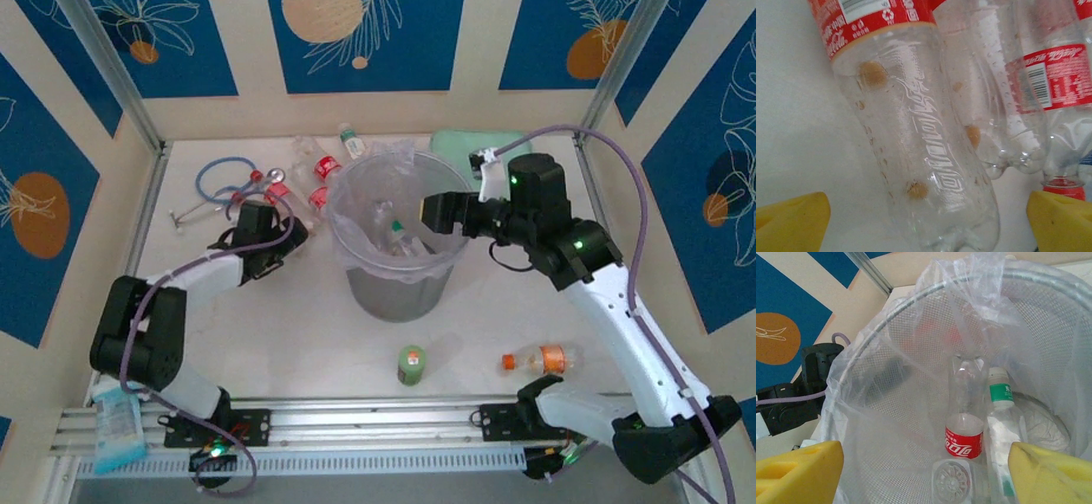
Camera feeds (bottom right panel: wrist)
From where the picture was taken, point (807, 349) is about 34.6 centimetres away.
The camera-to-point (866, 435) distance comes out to 24.0 centimetres.
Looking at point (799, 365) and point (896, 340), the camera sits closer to point (896, 340).
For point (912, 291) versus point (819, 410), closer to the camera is point (912, 291).
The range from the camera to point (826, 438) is 21.3 centimetres.
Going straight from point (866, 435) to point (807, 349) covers 20.4 centimetres.
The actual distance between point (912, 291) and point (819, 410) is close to 26.2 centimetres.
